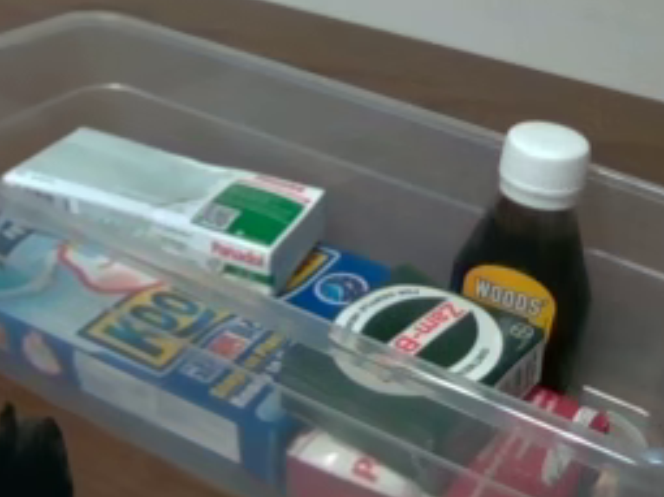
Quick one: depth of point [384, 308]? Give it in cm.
28.5 cm

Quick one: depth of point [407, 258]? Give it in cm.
37.0 cm

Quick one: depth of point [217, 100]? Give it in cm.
38.6 cm

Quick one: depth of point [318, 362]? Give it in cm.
25.1 cm

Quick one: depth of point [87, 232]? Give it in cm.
27.3 cm

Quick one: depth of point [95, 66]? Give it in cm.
40.1 cm

